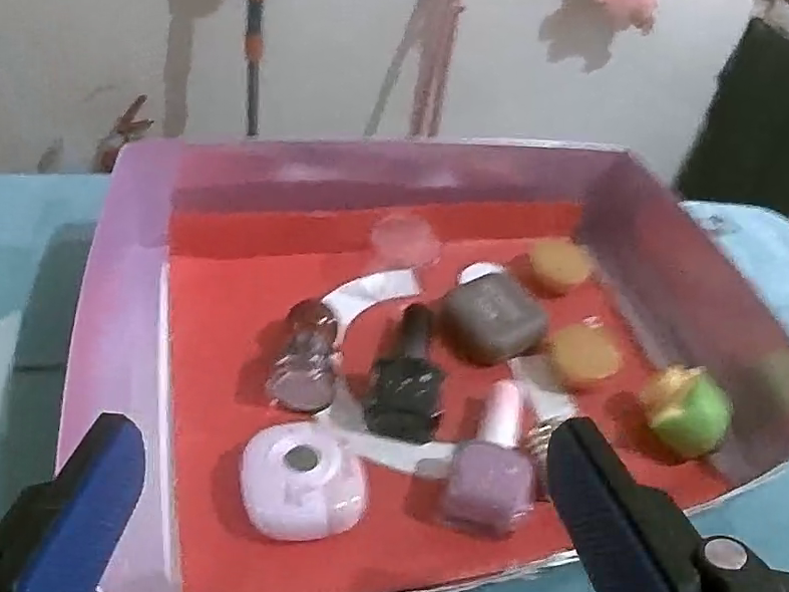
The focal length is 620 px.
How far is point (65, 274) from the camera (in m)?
0.325
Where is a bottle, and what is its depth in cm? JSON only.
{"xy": [405, 387], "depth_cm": 26.5}
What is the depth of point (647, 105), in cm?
134.5
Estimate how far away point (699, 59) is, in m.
1.268
